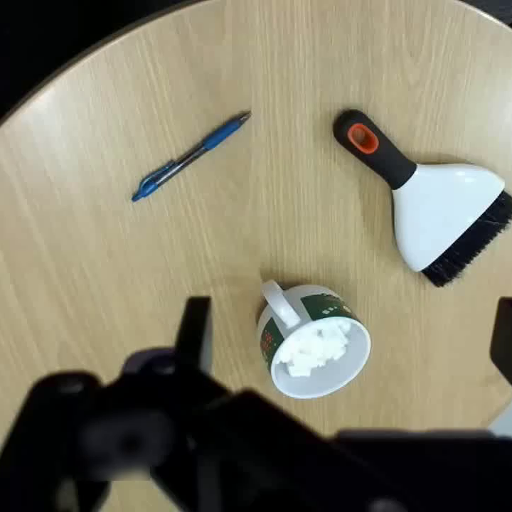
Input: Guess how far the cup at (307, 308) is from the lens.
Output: around 56.9 cm
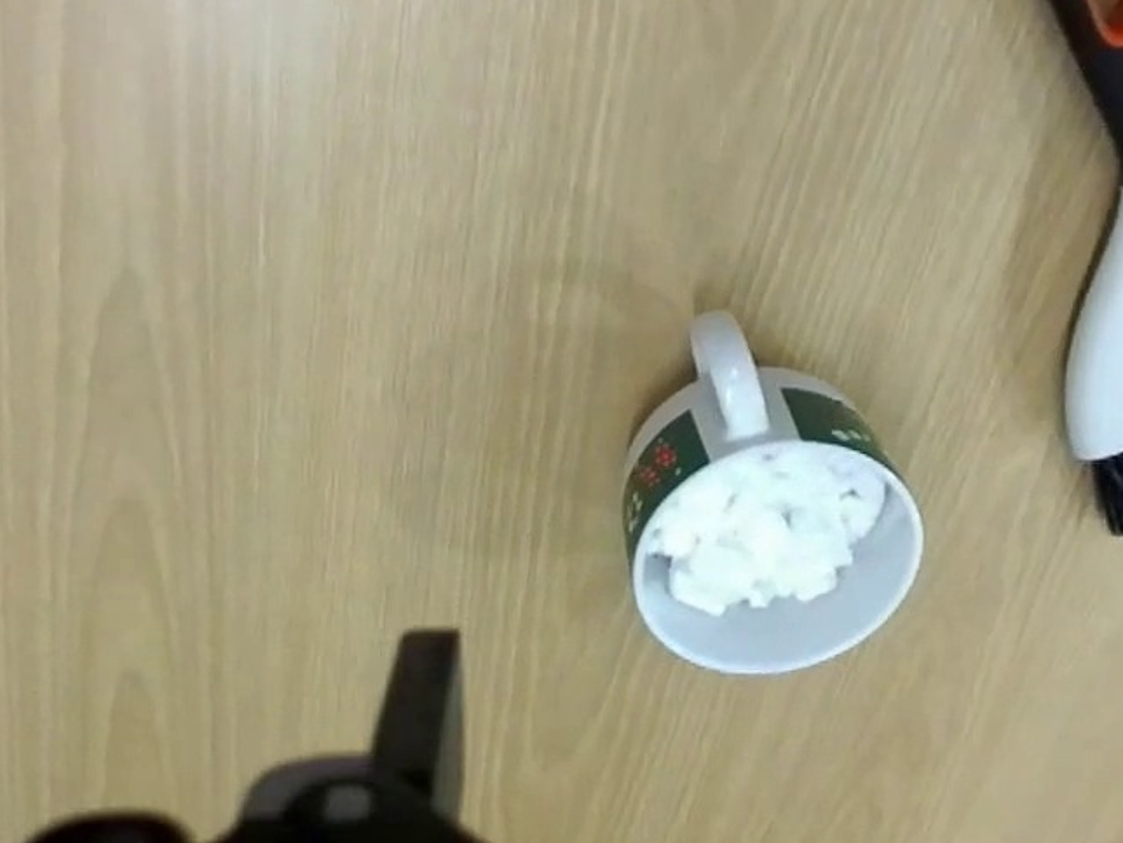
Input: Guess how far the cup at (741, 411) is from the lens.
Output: around 49.1 cm
